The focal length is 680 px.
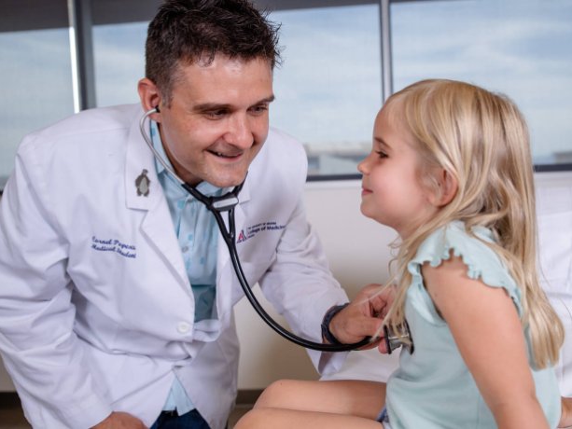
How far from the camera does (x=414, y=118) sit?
102cm

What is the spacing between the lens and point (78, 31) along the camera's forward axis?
2590 millimetres

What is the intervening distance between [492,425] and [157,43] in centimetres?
87

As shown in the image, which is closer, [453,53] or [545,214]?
[545,214]

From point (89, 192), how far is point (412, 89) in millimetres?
669

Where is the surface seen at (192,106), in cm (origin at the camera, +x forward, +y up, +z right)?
(122, 19, -17)

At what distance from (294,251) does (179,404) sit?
42 centimetres

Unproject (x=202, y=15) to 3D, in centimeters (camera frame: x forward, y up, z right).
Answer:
(123, 36, -15)

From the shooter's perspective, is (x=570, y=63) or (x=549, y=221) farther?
(x=570, y=63)

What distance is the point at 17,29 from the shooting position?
8.60 ft

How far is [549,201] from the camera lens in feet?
5.72

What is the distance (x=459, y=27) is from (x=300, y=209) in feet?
4.09

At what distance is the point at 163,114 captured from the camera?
129 centimetres

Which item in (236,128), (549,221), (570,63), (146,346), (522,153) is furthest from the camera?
(570,63)

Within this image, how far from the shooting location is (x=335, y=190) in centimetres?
236

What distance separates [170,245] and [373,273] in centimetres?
114

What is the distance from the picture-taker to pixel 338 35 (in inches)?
98.0

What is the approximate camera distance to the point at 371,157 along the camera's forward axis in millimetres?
1078

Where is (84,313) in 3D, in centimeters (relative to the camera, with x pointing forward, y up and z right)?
(148, -21, -44)

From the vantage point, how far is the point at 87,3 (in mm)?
2608

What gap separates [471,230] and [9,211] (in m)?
0.90

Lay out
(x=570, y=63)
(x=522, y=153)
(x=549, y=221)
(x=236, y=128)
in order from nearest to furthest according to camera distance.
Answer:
(x=522, y=153) < (x=236, y=128) < (x=549, y=221) < (x=570, y=63)

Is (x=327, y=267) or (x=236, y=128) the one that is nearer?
(x=236, y=128)
